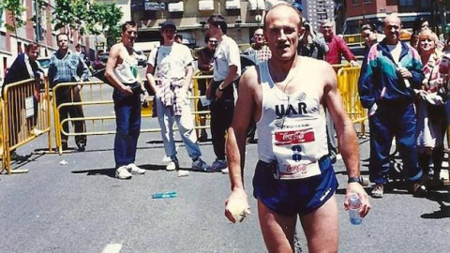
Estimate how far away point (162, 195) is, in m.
8.875
